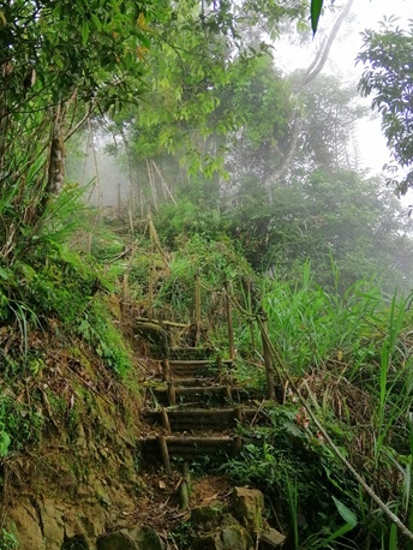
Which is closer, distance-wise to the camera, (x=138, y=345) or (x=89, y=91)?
(x=89, y=91)

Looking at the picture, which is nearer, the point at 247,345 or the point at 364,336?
the point at 364,336

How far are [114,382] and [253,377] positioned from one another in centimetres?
105

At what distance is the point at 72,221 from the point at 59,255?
9.6 inches

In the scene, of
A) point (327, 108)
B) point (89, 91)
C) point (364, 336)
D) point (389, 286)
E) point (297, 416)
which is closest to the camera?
point (89, 91)

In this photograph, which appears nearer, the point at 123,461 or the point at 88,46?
the point at 88,46

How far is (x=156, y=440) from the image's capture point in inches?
112

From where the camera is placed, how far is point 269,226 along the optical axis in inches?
318

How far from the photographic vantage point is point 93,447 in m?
2.41

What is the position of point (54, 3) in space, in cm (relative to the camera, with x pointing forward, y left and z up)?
(160, 56, 101)

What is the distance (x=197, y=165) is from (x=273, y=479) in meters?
2.33

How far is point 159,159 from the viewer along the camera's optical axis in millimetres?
9780

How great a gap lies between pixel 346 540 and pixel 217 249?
5161mm

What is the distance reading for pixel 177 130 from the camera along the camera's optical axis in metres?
4.11

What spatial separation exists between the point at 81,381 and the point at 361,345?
1.99 m

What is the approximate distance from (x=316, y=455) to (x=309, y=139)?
9.98 m

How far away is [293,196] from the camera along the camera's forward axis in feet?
29.2

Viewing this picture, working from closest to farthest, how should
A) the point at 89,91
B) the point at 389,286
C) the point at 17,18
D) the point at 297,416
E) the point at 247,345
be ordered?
1. the point at 17,18
2. the point at 89,91
3. the point at 297,416
4. the point at 247,345
5. the point at 389,286

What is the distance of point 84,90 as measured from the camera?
200cm

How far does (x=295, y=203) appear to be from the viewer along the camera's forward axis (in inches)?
340

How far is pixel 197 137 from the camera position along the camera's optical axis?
1083 cm

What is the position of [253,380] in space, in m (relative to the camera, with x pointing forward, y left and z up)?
(3.32, -0.35, -0.78)

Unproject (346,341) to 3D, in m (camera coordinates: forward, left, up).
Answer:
(3.19, -1.01, -0.48)
